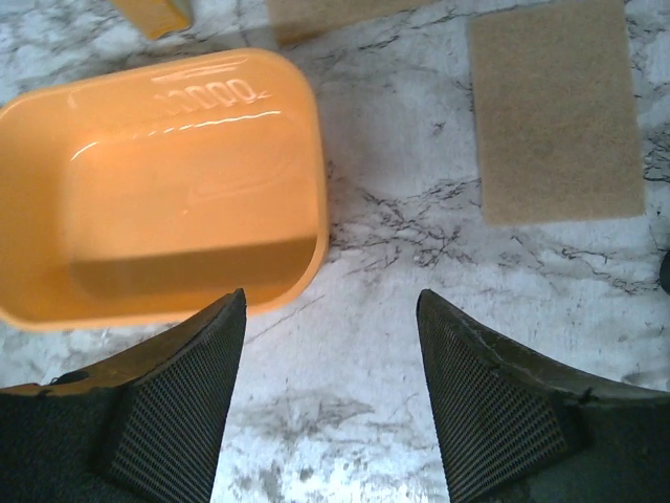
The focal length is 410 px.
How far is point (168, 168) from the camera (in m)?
0.324
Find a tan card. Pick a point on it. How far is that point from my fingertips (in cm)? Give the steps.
Where the fingertips would meet: pixel (321, 303), depth ≈ 14.9 cm
Tan card: pixel (559, 144), depth ≈ 27.4 cm
Forward = object depth − fingertip depth = 27.4 − 14.9 = 12.5 cm
Right of the fingertips ≈ 15.5 cm
Down from the fingertips ≈ -9.2 cm
Straight-line distance = √(forward² + right² + down²) = √(12.5² + 15.5² + (-9.2)²) = 21.9 cm
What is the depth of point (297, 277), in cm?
29.8
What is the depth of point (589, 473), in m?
0.053
